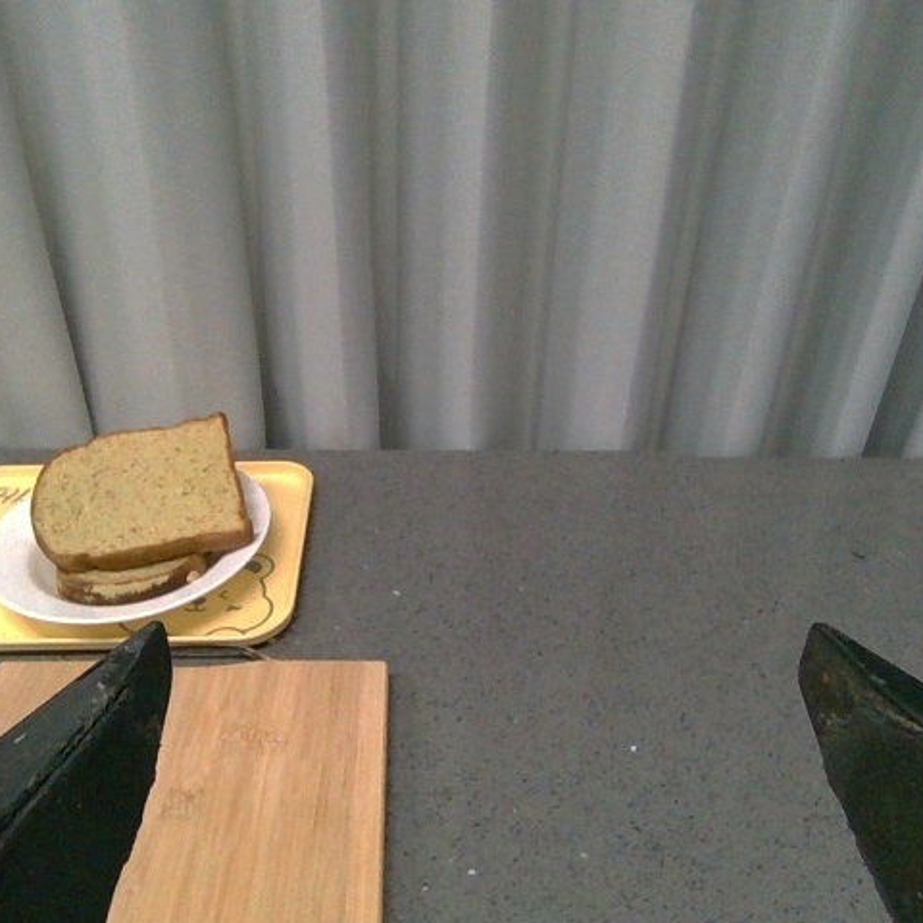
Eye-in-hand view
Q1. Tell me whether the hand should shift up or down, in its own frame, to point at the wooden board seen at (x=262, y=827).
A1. Down

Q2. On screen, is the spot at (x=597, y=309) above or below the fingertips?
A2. Above

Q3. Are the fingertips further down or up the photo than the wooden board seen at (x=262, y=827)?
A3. Up

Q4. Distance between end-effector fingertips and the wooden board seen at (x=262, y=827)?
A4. Approximately 315 millimetres

